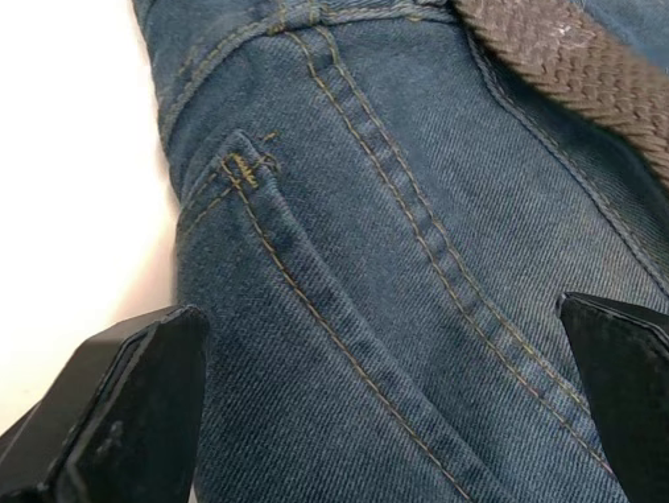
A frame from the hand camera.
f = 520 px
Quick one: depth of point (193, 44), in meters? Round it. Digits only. 0.15
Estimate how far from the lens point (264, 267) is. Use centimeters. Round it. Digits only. 11
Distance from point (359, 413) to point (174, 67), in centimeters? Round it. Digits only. 11
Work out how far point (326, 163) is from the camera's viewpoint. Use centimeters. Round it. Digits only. 13
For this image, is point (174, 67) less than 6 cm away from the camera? no
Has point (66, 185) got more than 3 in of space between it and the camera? yes
